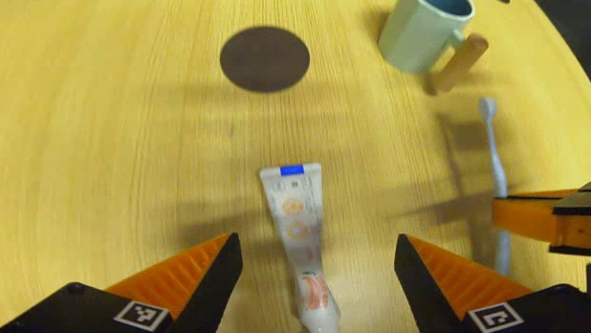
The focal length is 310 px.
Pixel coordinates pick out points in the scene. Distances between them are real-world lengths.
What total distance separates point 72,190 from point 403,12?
0.374m

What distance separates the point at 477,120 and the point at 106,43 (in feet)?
1.471

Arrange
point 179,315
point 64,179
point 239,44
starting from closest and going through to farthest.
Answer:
1. point 179,315
2. point 64,179
3. point 239,44

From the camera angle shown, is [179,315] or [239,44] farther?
[239,44]

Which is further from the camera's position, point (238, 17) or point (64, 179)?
point (238, 17)

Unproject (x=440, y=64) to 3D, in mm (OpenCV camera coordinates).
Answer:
(174, -133, 316)

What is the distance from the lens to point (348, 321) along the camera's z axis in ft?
0.740

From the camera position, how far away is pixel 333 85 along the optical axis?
0.299 meters

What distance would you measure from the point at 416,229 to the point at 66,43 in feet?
1.494

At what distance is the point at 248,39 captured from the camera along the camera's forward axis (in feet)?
0.986

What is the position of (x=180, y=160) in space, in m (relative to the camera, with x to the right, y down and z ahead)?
(-0.101, -0.003, 0.256)

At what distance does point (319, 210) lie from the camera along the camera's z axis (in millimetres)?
246

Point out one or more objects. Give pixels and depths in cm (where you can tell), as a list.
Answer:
- white toothpaste tube (300,247): 22.9 cm
- wooden desktop (109,144): 24.7 cm
- dark round coaster (264,57): 29.7 cm
- toothbrush (494,161)

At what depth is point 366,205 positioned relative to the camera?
263 mm

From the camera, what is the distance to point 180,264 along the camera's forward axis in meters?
0.122

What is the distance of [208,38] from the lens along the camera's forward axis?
29.7cm

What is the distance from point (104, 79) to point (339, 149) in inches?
10.11

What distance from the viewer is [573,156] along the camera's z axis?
1.017 feet
